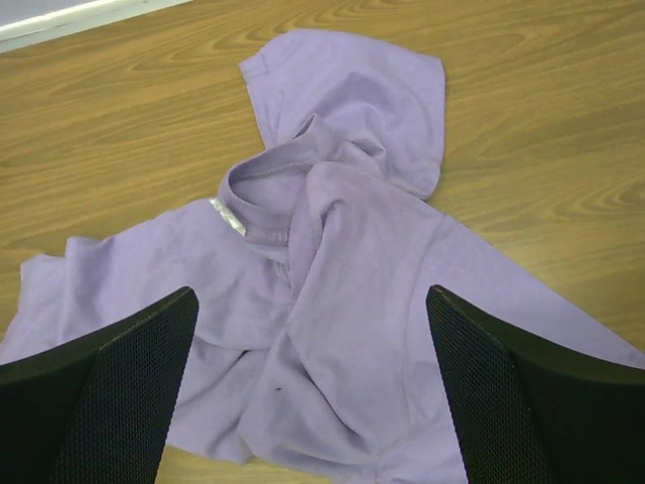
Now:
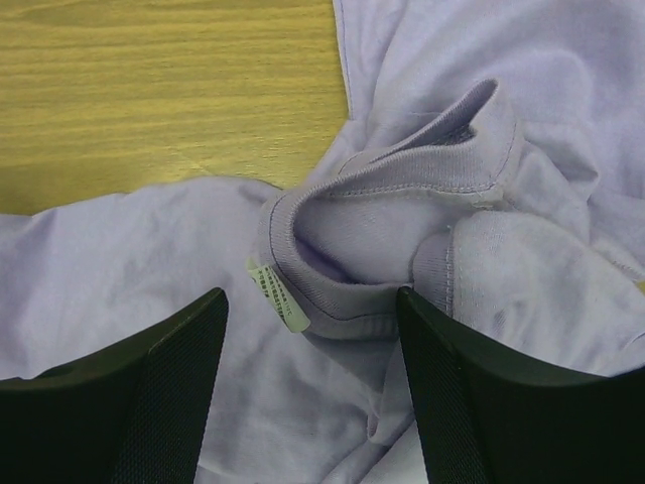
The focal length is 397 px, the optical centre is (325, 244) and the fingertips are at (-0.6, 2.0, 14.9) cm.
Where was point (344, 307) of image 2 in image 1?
[262, 220]
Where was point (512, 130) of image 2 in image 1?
[329, 134]
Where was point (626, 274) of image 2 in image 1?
[413, 195]
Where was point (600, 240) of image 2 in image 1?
[394, 181]
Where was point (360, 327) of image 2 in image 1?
[274, 236]
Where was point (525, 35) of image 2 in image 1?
[339, 99]
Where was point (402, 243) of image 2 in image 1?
[290, 195]
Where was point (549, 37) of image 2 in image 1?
[353, 98]
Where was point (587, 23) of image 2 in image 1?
[365, 89]
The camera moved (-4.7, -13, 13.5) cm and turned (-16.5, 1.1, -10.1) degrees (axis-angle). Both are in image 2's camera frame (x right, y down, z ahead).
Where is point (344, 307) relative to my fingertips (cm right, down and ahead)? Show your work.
Match in image 1: (262, 220)
Lens distortion: small
Without the rotation = (262, 220) rotated by (16.5, -1.1, 10.1) degrees = (266, 88)
Shift in y = 88 - 307 = -219 px
Pixels from centre = 88 - 244 = -156 px
Depth = (focal length * move down - pixels from centre * move ahead) / shift = (397 * (-13) - (-156) * 13.5) / (-219) = (-5161 - (-2106)) / (-219) = -3055 / (-219) = 13.9 cm
Right of the camera = (x - centre x) * depth / focal length = (344 - 325) * 13.9 / 397 = 0.7 cm
Down from the camera = (y - centre y) * depth / focal length = (307 - 244) * 13.9 / 397 = 2.2 cm
From the fingertips = (right, down, depth) - fingertips = (0.7, 2.2, 13.9) - (-0.6, 2.0, 14.9) = (1.3, 0.2, -1.0) cm
Would closing now pinch that exact spot? yes
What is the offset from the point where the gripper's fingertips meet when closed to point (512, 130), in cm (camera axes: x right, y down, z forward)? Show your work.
Match in image 1: (329, 134)
Lens distortion: small
Without the rotation = (329, 134) rotated by (16.5, -1.1, 10.1) degrees = (354, -1)
Shift in x = 354 - 512 = -158 px
Pixels from centre = 354 - 325 = 29 px
Depth = (focal length * move right - pixels from centre * move ahead) / shift = (397 * (-4.7) - 29 * 13.5) / (-158) = (-1865.9 - 391.5) / (-158) = -2257.4 / (-158) = 14.3 cm
Right of the camera = (x - centre x) * depth / focal length = (512 - 325) * 14.3 / 397 = 6.7 cm
Down from the camera = (y - centre y) * depth / focal length = (130 - 244) * 14.3 / 397 = -4.1 cm
From the fingertips = (right, down, depth) - fingertips = (6.7, -4.1, 14.3) - (-0.6, 2.0, 14.9) = (7.3, -6.1, -0.6) cm
Would closing now pinch that exact spot? no
